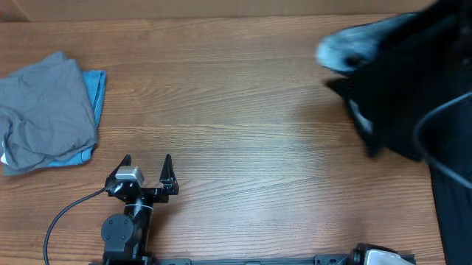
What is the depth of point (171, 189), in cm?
71.2
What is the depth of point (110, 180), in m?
0.707
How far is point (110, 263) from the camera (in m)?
0.639
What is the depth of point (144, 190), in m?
0.691
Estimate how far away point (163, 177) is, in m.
0.691
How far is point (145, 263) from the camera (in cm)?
63.9
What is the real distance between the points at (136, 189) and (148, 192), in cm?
3.2
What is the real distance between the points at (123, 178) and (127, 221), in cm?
18.6
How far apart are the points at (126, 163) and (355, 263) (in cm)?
54.0
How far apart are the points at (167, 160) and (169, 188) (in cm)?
6.1
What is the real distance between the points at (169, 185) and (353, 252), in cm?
41.5
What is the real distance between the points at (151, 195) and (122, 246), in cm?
13.2
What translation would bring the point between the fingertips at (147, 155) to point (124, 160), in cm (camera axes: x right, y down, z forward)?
-5.0, 0.9, -1.0
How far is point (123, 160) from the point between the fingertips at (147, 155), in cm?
5.3
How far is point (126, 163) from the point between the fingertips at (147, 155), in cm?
5.3
